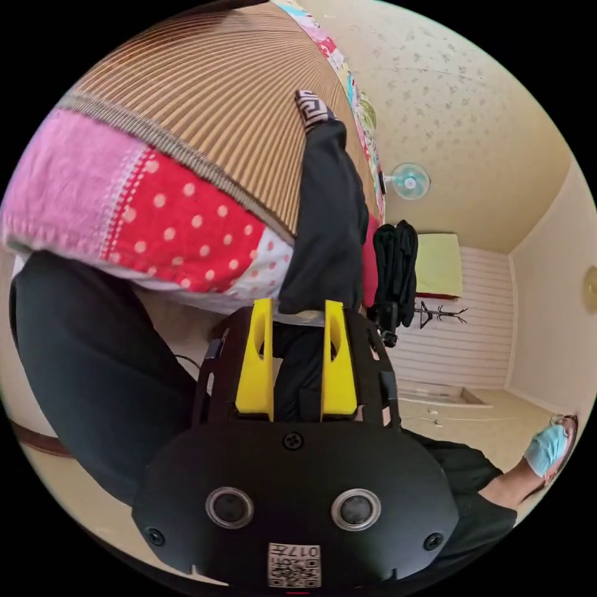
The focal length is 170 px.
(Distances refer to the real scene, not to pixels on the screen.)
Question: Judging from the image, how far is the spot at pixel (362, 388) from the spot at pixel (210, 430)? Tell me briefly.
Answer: Roughly 0.062 m.

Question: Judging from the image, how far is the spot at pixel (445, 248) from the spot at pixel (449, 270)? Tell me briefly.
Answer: Roughly 0.313 m.

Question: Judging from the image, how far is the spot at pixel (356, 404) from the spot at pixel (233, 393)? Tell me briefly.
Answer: Roughly 0.052 m.

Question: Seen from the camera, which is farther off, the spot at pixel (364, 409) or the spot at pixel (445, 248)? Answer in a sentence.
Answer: The spot at pixel (445, 248) is the more distant one.

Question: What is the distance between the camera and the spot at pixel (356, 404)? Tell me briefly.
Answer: 0.063 m from the camera.

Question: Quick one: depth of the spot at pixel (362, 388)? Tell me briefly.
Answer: Roughly 0.068 m.

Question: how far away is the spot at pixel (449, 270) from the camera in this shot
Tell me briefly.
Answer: 1.912 m from the camera.

